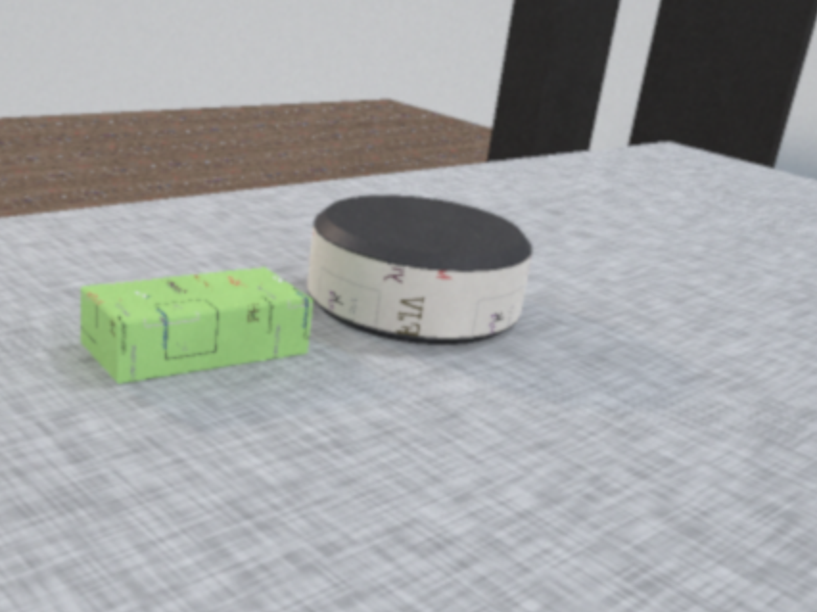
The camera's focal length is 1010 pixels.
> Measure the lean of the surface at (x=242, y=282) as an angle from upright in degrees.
90°
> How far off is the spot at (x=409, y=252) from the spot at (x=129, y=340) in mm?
105 millimeters
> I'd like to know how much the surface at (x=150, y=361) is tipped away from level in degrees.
90°
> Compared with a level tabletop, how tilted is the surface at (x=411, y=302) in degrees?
90°
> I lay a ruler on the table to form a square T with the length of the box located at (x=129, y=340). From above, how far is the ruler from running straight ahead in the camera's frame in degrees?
36°
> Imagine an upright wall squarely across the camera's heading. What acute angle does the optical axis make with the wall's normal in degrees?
20°
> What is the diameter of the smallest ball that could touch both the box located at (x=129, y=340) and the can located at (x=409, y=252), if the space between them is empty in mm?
23 millimeters
